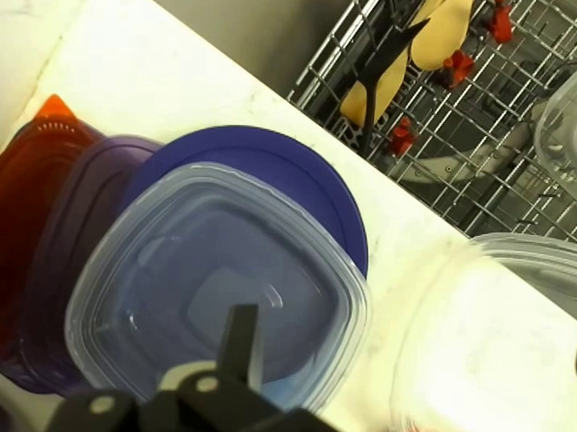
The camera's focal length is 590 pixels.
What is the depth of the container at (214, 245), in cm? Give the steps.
True size ≈ 20.4 cm
Edge pixels: (81, 275), (365, 293)
Size in pixels = √((365 - 81)² + (293 - 275)²) = 285 px
Distance = focal length × true size / size in pixels = 590 × 20.4 / 285 = 42.2 cm
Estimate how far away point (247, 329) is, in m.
0.141
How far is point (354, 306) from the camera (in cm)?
42.9
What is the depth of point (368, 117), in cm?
80.9
